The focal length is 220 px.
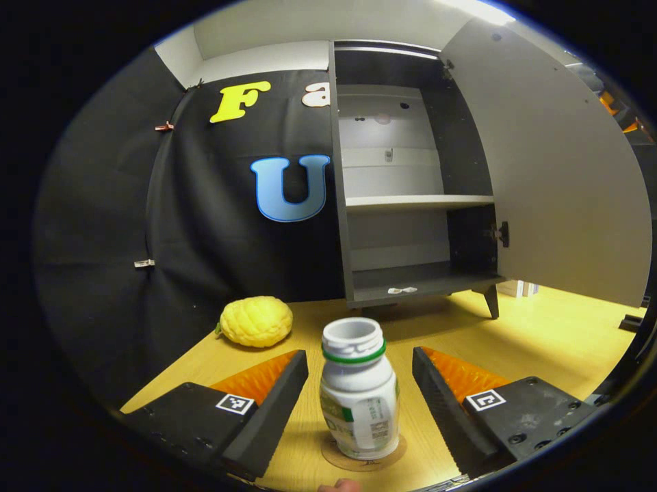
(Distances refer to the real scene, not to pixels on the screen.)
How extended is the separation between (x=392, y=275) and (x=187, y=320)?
3.018 feet

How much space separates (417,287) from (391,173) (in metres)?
0.429

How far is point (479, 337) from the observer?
1.192ft

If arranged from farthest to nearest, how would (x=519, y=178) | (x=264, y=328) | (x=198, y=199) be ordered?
(x=198, y=199)
(x=264, y=328)
(x=519, y=178)

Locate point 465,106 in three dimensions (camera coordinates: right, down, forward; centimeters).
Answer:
(35.5, -44.4, 39.3)

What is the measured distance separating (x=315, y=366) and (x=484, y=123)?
731mm

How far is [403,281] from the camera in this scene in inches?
19.92

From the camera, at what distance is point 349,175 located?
655mm

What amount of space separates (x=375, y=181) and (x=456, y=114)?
36.6 centimetres

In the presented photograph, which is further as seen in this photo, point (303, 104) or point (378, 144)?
point (303, 104)

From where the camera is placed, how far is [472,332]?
395mm

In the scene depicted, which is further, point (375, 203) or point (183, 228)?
point (183, 228)

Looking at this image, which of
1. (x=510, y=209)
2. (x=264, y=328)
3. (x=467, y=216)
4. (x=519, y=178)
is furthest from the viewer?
(x=467, y=216)

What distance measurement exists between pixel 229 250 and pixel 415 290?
702mm

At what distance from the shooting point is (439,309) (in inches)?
22.12

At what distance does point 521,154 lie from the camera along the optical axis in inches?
10.42

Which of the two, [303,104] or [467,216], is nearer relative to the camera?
[467,216]

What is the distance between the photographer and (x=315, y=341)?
49.1 centimetres

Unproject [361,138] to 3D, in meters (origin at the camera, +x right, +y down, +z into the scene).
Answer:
(0.099, -0.415, 0.654)

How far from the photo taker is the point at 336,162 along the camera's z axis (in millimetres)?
378

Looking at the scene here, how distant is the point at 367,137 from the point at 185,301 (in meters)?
1.054

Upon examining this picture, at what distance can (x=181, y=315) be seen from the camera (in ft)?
2.598

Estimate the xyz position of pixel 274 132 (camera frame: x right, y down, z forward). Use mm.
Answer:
(-246, -552, 807)
